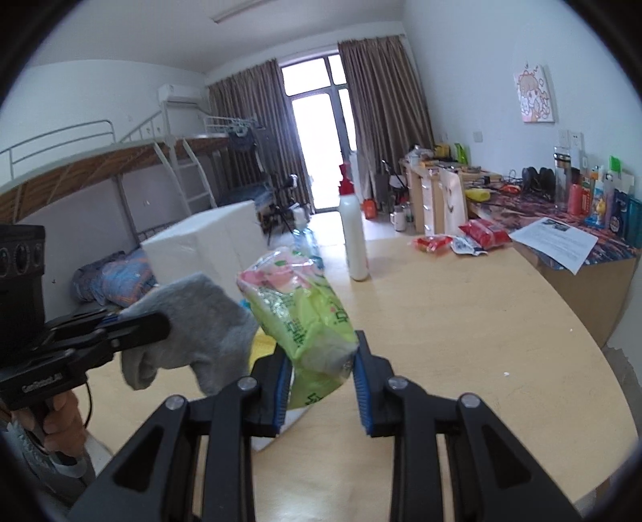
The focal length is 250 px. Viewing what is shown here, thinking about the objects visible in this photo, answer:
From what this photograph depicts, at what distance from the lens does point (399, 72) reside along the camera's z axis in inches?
97.89

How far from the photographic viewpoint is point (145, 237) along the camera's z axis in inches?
87.61

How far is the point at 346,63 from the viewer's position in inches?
101.71

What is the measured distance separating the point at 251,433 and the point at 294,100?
4.161 metres

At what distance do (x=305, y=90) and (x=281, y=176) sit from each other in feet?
4.900

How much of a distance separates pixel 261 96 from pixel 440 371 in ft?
13.551

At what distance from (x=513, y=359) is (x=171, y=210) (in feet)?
11.319

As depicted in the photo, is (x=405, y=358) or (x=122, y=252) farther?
(x=122, y=252)

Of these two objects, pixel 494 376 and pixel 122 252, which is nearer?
pixel 494 376

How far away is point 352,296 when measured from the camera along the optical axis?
0.391 metres

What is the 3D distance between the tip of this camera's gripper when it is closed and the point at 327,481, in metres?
0.137

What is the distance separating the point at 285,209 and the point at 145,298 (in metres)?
2.958

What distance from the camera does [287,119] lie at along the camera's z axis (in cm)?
319.1

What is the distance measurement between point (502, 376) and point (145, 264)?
1.746 m

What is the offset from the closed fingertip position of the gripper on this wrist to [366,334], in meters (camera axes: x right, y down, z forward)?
(0.057, 0.042, 0.178)

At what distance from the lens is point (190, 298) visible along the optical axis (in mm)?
144

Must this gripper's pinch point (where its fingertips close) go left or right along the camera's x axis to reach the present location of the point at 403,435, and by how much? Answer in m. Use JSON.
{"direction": "right", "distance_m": 0.021}

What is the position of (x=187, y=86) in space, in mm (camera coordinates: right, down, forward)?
(-2043, -2865, 2532)

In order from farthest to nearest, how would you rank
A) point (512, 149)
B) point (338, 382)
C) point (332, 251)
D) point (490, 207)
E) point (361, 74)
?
point (361, 74) → point (512, 149) → point (490, 207) → point (332, 251) → point (338, 382)

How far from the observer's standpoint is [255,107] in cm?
311.9

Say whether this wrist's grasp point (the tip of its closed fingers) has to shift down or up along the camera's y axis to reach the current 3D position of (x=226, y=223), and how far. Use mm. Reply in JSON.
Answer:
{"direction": "up", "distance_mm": 119}

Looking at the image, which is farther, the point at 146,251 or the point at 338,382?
the point at 146,251

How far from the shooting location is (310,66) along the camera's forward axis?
2824mm

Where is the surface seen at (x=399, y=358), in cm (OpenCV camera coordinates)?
(8.9, 9.7, 25.9)

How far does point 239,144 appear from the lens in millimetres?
2595

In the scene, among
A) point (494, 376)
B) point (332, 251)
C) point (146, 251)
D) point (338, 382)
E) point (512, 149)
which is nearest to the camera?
point (338, 382)

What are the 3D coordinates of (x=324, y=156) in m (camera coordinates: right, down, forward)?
(0.057, -1.816, 3.527)
